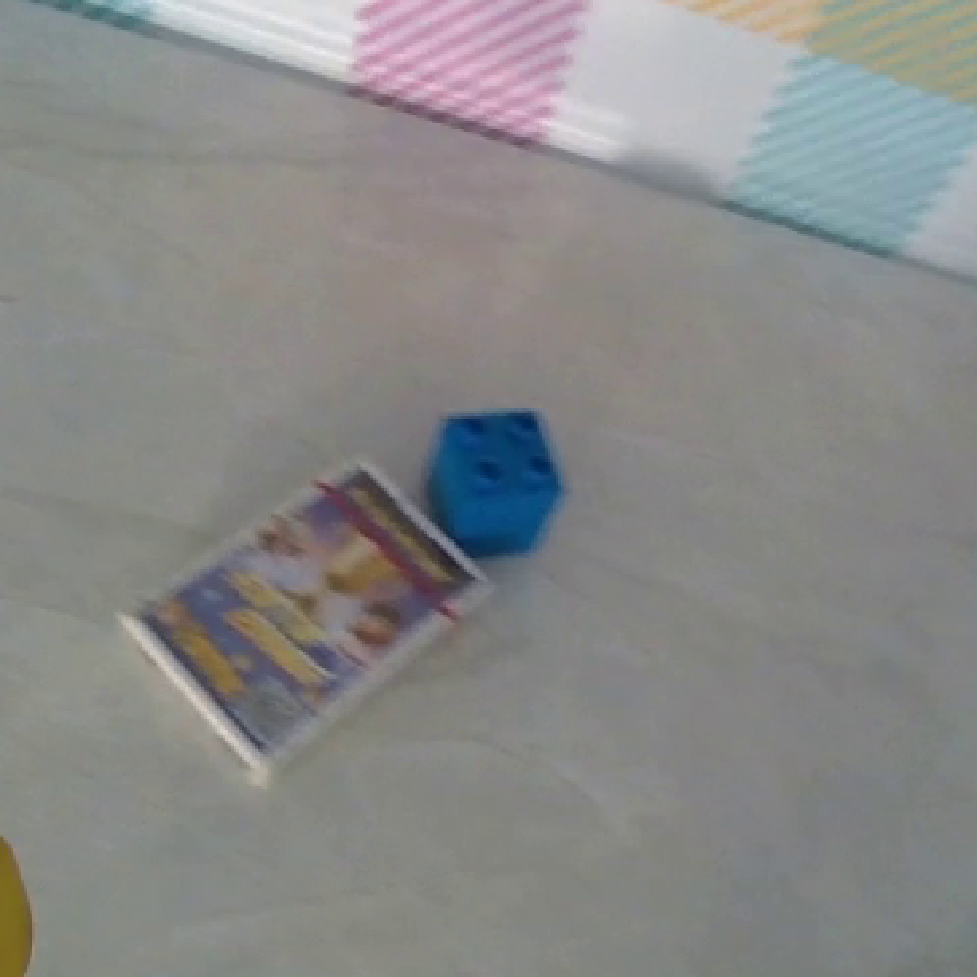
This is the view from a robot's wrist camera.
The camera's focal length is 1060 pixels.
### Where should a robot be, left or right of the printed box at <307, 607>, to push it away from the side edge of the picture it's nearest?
left

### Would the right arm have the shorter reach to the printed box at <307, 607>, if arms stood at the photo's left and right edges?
no

